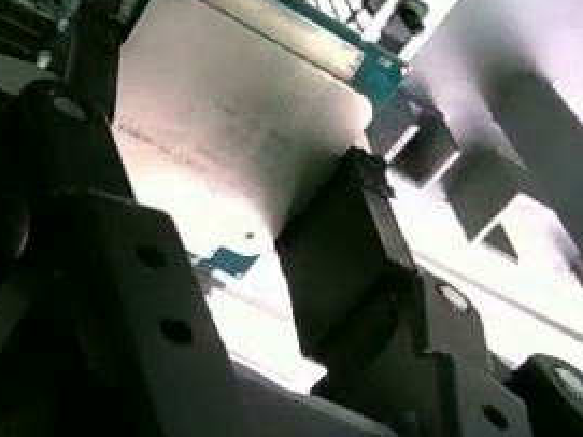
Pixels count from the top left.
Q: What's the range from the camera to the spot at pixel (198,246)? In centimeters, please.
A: 15.6
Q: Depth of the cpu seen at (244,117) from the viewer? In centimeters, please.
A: 14.2
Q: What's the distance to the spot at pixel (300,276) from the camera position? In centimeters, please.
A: 14.8
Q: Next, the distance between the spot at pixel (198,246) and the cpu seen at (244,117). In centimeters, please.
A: 2.7
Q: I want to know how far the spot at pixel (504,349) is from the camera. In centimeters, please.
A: 57.0
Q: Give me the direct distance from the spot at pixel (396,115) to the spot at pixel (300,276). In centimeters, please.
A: 29.1
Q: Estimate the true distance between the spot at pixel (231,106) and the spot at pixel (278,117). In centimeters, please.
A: 0.8
